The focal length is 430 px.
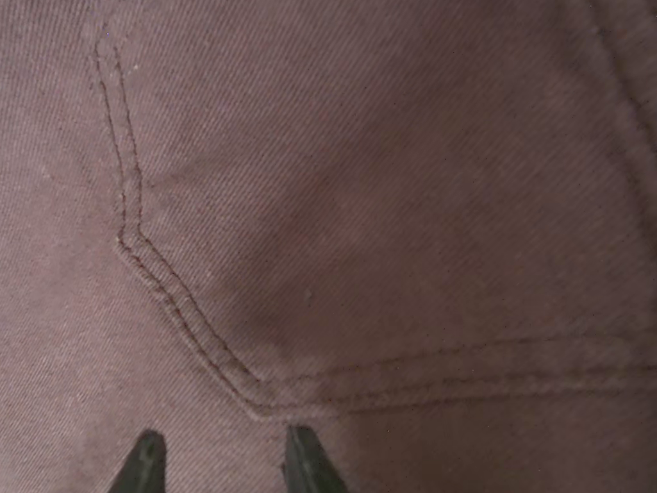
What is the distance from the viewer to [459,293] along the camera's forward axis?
104mm

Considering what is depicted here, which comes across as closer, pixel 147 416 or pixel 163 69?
pixel 163 69

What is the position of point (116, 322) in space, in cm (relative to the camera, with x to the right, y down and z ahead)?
(-6.5, 2.2, 12.3)

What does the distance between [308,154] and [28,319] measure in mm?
111

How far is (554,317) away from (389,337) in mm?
32

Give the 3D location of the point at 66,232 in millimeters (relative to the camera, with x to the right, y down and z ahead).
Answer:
(-83, -4, 121)

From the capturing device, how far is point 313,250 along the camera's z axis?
0.364 ft

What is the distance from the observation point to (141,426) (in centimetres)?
12.7

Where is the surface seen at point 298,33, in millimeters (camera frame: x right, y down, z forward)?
(-7, -46, 99)

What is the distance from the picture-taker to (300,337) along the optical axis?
113 mm

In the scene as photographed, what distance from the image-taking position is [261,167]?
10.9 cm

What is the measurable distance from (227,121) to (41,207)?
0.07 m

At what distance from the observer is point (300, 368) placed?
0.372 feet

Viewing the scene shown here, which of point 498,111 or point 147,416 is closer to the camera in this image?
point 498,111

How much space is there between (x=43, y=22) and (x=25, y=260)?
2.83 inches

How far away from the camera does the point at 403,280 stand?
10.7 cm

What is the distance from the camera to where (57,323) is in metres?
0.13

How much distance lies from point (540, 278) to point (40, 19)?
0.443 feet

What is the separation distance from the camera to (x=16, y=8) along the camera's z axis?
0.328 feet

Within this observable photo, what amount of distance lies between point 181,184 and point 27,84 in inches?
2.17
